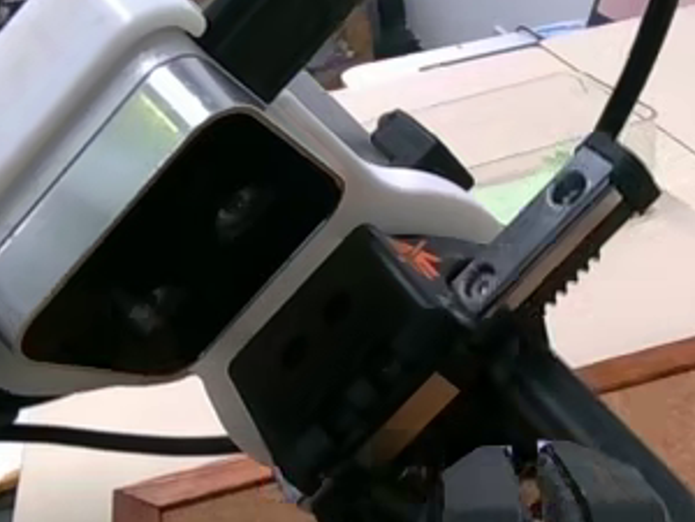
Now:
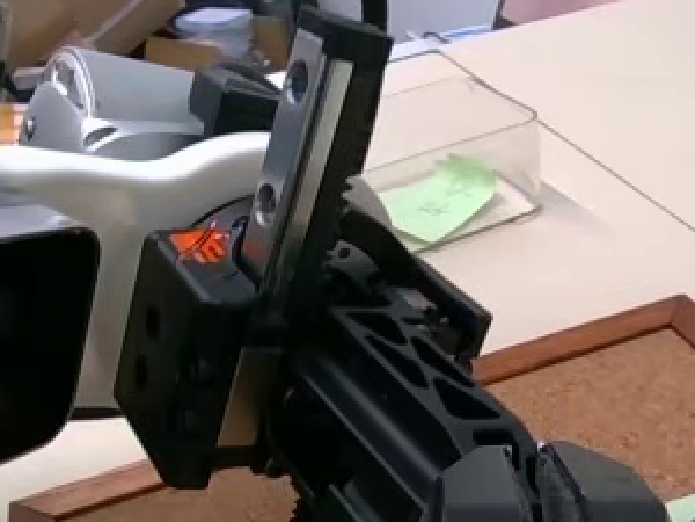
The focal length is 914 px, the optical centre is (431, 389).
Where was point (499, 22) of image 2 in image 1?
[595, 18]
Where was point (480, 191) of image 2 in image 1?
hidden
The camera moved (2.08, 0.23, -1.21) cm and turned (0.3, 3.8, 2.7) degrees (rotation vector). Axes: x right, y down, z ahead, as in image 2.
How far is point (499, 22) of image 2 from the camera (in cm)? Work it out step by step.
Same point in image 1: (595, 18)
Lens distortion: small
Corrected for the turn = (595, 18) rotated by (-0.3, -3.8, -2.7) degrees = (516, 21)
Shift in x = 516 − 499 = 17 px
Pixels from centre = 516 − 431 = 85 px
Depth = (focal length × move right − pixels from centre × move ahead) / shift = (914 × 2.08 − 85 × (-1.21)) / 17 = (1901.12 − (-102.85)) / 17 = 2003.97 / 17 = 117.9 cm
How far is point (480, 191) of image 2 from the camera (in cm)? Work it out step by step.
Same point in image 1: hidden, so can't triangulate
Depth ≈ 52.3 cm
